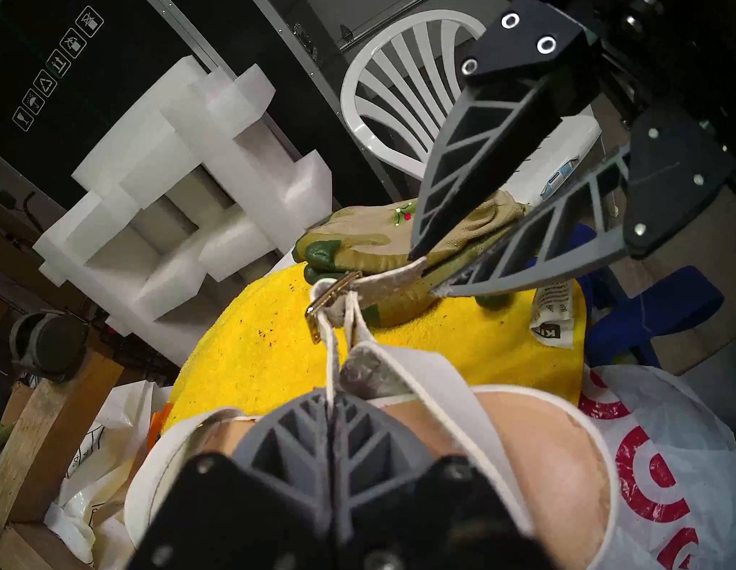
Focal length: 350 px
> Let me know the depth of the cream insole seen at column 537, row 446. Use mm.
82 millimetres
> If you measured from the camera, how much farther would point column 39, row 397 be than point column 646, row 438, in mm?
82 millimetres
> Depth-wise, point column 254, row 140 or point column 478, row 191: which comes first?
point column 478, row 191
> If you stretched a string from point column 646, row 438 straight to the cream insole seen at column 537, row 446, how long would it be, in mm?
91 millimetres
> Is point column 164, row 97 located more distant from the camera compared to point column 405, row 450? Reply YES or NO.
YES
